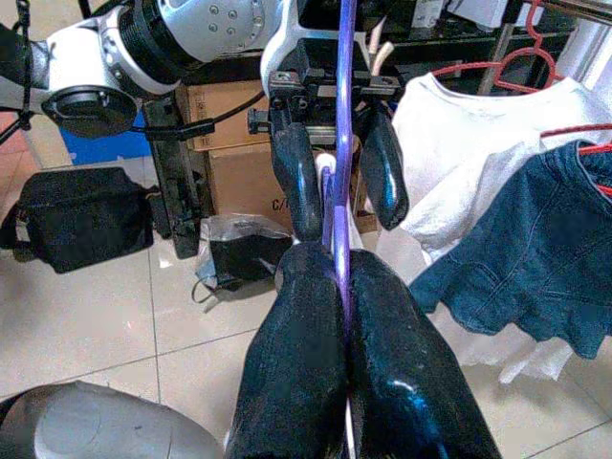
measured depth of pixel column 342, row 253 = 83 mm.
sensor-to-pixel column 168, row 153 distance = 1099 mm.
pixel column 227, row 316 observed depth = 1065 mm.
